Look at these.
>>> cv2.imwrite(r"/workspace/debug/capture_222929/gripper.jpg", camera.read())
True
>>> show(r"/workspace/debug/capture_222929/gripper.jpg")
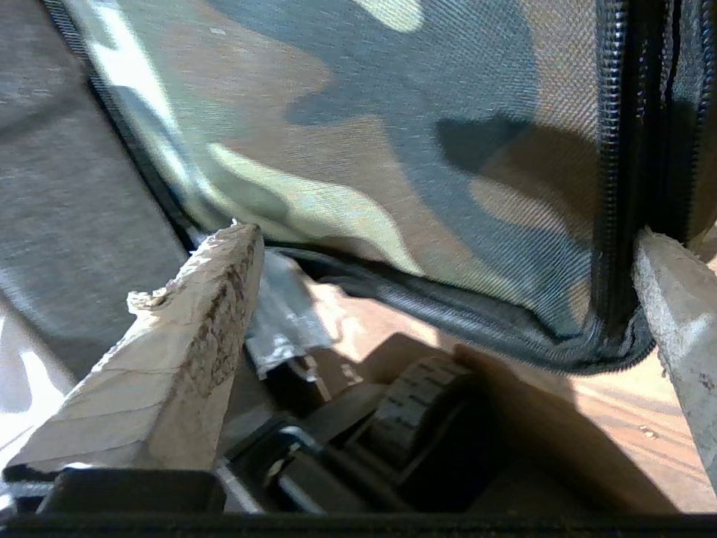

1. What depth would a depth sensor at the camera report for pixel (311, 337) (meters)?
0.794 m
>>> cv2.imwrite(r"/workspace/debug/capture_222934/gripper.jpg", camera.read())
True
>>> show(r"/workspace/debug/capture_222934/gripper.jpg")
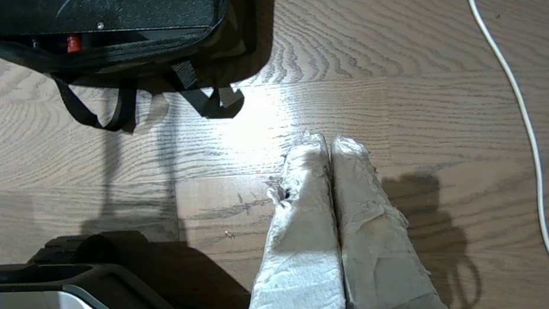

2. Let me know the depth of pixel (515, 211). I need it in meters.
0.543 m
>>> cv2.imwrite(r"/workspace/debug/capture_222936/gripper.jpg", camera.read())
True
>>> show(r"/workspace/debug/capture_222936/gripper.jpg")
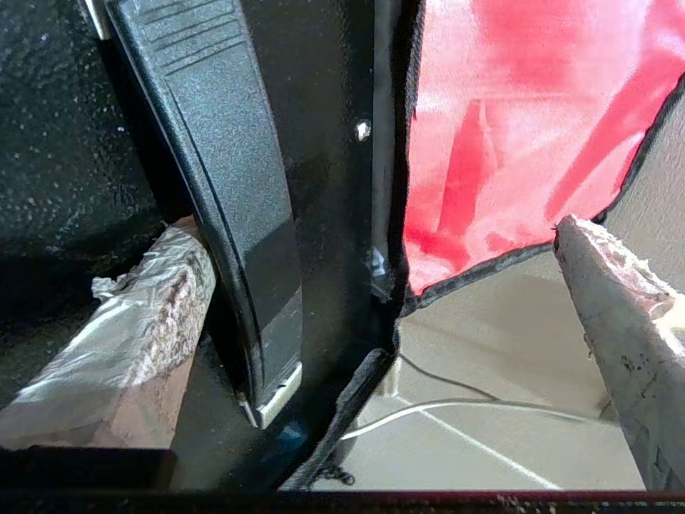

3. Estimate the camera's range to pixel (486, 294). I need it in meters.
0.506 m
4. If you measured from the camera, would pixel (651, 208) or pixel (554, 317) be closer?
Pixel (651, 208)
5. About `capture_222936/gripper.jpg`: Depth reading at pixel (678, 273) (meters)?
0.341 m
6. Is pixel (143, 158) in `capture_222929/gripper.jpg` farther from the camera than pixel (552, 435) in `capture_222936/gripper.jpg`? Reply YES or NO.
YES
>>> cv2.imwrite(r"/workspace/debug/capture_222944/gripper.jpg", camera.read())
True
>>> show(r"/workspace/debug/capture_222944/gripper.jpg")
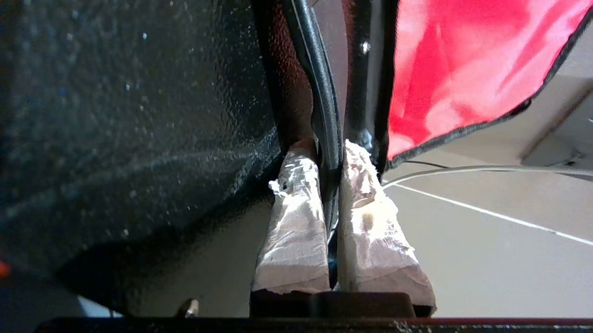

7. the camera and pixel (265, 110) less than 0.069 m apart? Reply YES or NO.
NO
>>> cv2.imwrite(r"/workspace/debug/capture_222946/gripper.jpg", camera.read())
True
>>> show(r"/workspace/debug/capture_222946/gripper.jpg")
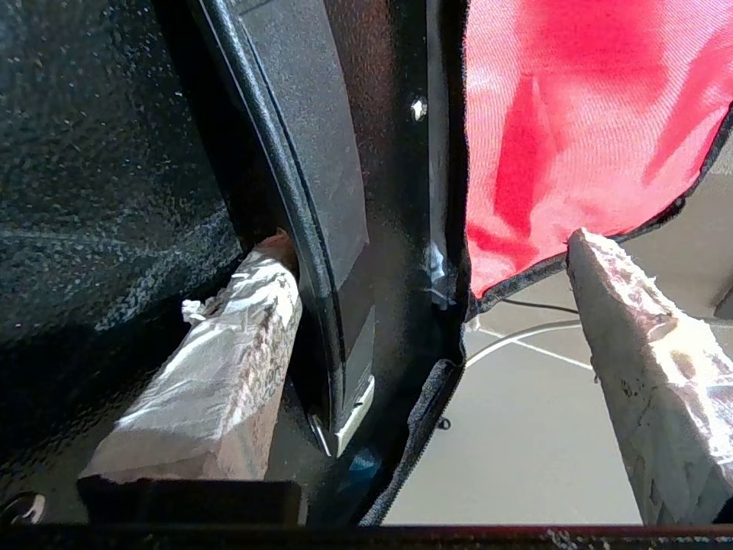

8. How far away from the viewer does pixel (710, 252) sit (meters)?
0.416 m
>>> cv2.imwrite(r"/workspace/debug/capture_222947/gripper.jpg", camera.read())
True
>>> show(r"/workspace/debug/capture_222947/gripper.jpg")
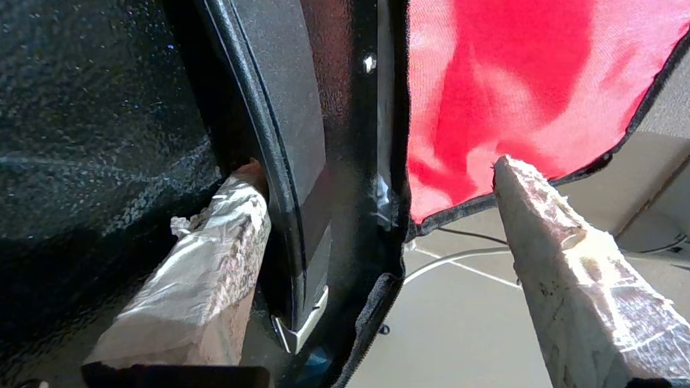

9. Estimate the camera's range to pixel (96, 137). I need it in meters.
0.098 m
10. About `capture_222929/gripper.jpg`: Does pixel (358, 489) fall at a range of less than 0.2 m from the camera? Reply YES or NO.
NO
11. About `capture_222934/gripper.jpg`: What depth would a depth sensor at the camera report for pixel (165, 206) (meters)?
0.584 m
